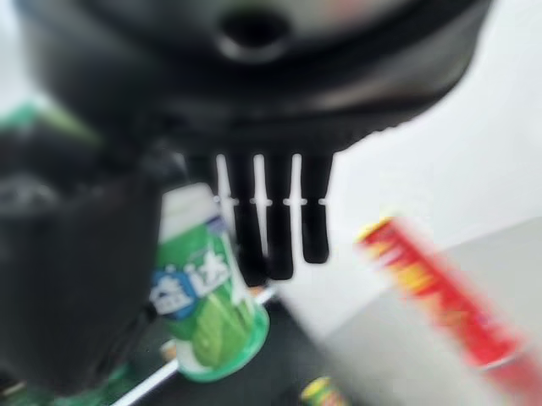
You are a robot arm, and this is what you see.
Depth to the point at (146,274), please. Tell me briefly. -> 2.8 inches or so.
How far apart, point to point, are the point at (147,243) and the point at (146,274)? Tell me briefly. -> Looks like 0.4 inches.
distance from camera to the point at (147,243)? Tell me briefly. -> About 2.7 inches.
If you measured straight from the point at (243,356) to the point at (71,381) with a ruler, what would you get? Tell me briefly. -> ~2.1 inches
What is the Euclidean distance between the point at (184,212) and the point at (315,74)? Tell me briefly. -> It's about 2.2 inches.
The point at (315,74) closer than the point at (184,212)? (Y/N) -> Y.
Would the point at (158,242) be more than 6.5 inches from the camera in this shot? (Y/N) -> N.
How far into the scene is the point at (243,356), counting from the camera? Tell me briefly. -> 3.7 inches, roughly.
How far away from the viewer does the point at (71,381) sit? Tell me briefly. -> Roughly 2.5 inches from the viewpoint.
